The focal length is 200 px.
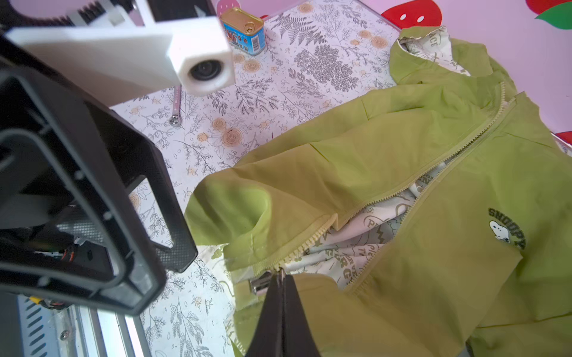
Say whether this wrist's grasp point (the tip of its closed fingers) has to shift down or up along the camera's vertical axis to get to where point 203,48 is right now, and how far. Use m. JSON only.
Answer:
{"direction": "up", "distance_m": 0.109}

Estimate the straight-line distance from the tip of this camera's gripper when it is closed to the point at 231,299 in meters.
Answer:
0.217

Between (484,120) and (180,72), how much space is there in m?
0.405

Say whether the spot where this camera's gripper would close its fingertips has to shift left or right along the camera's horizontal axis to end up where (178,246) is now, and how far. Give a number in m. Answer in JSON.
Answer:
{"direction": "left", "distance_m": 0.059}

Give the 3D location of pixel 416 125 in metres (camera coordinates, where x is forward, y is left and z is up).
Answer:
(0.328, -0.219, 0.074)

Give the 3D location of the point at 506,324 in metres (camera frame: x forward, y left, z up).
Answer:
(0.218, -0.245, -0.154)

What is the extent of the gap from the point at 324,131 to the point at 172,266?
0.960 ft

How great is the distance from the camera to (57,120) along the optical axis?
0.066 m

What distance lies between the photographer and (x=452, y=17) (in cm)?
42.3

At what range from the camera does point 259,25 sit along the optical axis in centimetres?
43.3

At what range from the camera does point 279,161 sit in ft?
0.858

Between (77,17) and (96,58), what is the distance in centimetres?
1.8

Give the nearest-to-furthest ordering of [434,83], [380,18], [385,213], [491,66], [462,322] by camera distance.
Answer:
[462,322] → [385,213] → [434,83] → [491,66] → [380,18]

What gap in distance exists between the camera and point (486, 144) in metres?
0.301

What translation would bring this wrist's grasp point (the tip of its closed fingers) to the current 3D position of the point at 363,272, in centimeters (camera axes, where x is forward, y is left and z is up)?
(14.7, -9.9, -6.0)

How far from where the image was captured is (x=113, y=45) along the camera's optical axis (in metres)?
0.089

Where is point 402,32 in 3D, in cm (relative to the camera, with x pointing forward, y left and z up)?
(43.2, -25.9, 28.6)

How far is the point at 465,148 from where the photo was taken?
0.310 metres

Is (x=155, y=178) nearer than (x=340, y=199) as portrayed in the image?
Yes

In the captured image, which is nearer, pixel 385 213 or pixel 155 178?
pixel 155 178

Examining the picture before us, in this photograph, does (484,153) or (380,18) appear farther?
(380,18)

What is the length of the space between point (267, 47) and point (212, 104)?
0.195 meters

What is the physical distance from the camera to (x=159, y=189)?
123 millimetres

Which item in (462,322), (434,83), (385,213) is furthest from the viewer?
(434,83)

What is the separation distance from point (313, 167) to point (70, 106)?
23.7 centimetres

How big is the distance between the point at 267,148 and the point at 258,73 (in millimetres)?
211

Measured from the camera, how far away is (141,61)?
100 mm
